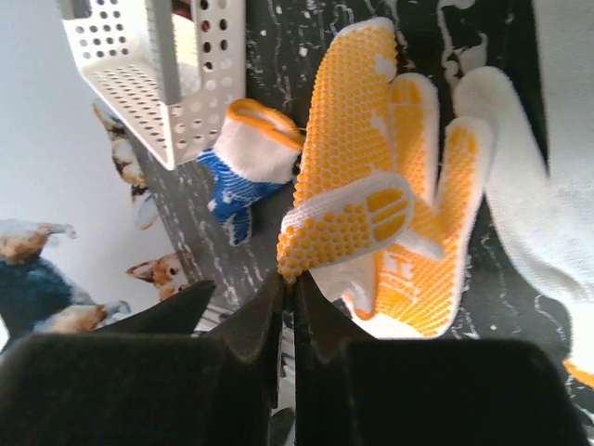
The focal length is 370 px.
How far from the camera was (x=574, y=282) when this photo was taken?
0.530ft

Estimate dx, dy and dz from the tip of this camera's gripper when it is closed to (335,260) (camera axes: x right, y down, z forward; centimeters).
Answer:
(1.7, -0.7, -1.0)

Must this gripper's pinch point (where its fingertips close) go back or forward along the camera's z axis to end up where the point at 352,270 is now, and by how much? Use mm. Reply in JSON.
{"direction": "forward", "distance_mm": 22}

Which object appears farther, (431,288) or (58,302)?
(58,302)

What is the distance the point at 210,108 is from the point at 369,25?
0.169m

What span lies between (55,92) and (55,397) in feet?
2.947

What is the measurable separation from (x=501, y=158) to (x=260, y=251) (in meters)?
0.308

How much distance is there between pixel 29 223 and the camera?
700mm

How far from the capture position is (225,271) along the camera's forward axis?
570 mm

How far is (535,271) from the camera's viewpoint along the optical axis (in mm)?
173

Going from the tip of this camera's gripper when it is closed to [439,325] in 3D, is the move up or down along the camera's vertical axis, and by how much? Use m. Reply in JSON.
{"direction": "down", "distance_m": 0.046}

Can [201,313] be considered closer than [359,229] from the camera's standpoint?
No

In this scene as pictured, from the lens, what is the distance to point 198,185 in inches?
20.50

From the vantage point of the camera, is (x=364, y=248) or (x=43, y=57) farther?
(x=43, y=57)

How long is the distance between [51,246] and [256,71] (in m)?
0.636

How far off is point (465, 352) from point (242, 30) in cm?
31.5

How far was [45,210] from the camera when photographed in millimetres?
716

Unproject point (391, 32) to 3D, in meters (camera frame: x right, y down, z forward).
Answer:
(0.047, -0.098, 0.182)

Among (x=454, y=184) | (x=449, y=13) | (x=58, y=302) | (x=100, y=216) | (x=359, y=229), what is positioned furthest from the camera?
(x=100, y=216)

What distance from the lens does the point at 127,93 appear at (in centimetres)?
42.0

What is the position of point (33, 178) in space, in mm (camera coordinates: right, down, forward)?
(-519, -95, 708)

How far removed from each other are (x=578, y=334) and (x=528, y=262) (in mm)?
38

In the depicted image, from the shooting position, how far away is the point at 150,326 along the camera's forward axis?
0.223m

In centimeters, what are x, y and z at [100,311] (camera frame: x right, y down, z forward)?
(-41.2, 17.7, 75.6)

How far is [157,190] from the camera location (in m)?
0.710

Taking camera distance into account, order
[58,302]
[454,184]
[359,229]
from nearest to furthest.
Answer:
[359,229] < [454,184] < [58,302]

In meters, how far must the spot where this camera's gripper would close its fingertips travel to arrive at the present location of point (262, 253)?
0.288
